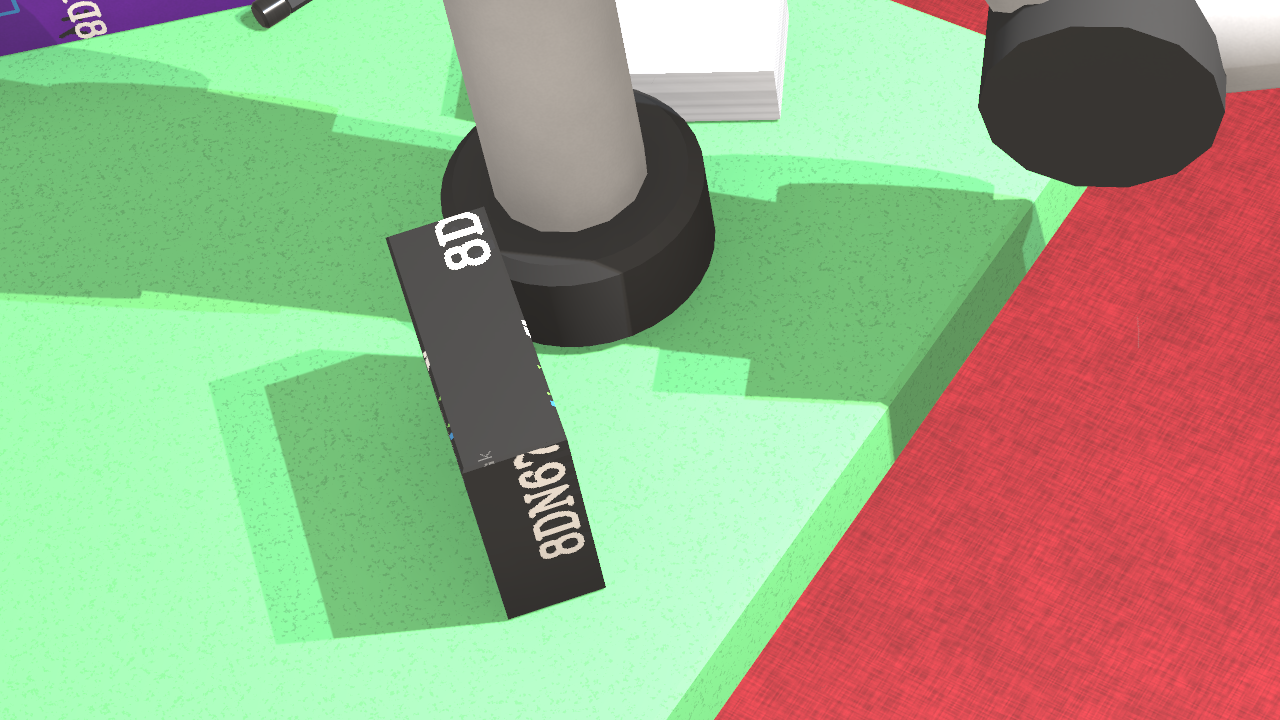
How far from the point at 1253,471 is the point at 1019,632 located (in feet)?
0.539

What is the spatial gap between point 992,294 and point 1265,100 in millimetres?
966

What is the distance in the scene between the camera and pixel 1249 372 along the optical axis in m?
1.584

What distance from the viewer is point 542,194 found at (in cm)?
74.5

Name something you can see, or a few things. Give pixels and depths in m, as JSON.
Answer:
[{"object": "box", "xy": [497, 412], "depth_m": 0.682}]

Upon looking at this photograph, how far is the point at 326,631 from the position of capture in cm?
73.1

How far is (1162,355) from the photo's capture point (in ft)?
5.245

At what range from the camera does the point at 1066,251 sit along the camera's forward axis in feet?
5.424

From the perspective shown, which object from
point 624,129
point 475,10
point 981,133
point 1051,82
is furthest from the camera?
point 981,133

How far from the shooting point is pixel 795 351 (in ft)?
2.515

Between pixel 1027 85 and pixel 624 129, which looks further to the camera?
pixel 624 129

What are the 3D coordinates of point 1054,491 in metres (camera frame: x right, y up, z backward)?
(0.229, -0.073, -1.553)

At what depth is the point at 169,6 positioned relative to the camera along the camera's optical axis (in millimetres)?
870

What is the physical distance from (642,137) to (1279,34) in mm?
200

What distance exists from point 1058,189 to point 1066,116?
0.155m

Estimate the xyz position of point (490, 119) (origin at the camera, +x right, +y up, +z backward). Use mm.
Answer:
(-39, 63, -729)

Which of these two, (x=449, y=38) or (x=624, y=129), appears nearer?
(x=624, y=129)

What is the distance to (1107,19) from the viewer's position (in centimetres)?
62.6
